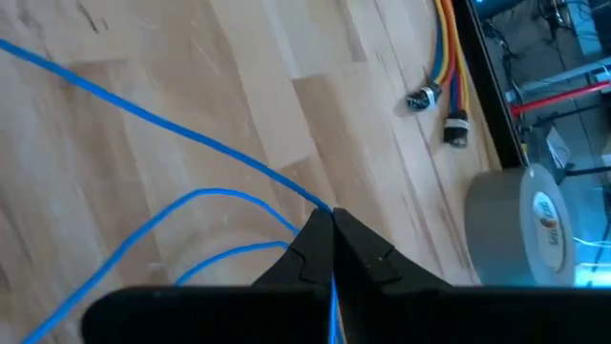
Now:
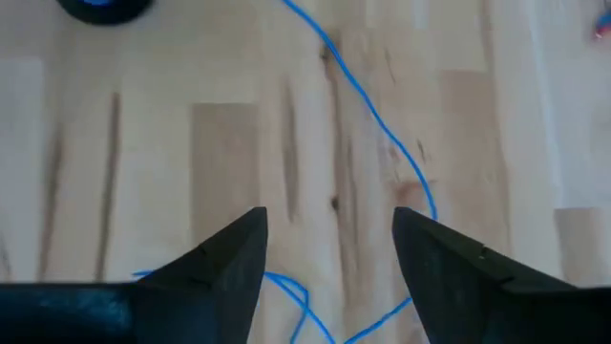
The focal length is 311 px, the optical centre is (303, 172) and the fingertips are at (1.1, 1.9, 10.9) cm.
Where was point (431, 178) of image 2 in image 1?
[113, 56]
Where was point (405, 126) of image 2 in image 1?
out of view
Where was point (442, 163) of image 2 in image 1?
[129, 33]
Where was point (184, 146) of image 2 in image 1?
out of view
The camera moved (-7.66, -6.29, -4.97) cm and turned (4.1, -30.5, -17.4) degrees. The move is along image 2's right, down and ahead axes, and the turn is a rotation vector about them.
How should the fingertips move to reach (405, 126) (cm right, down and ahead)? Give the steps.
Same point in image 1: out of view, so can't triangulate
Depth by eye: about 22.1 cm
Right of the camera = (x - centre x) * depth / focal length = (405 - 303) * 22.1 / 311 = 7.2 cm
Down from the camera = (y - centre y) * depth / focal length = (126 - 172) * 22.1 / 311 = -3.3 cm
Offset = (right, down, depth) - fingertips = (7.2, -3.3, 22.1) - (1.1, 1.9, 10.9) = (6.1, -5.2, 11.2) cm
Between the fingers? no
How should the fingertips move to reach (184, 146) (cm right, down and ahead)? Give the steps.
Same point in image 1: out of view, so can't triangulate
Depth by eye: about 19.7 cm
Right of the camera = (x - centre x) * depth / focal length = (184 - 303) * 19.7 / 311 = -7.5 cm
Down from the camera = (y - centre y) * depth / focal length = (146 - 172) * 19.7 / 311 = -1.6 cm
Offset = (right, down, depth) - fingertips = (-7.5, -1.6, 19.7) - (1.1, 1.9, 10.9) = (-8.6, -3.5, 8.8) cm
Between the fingers? no
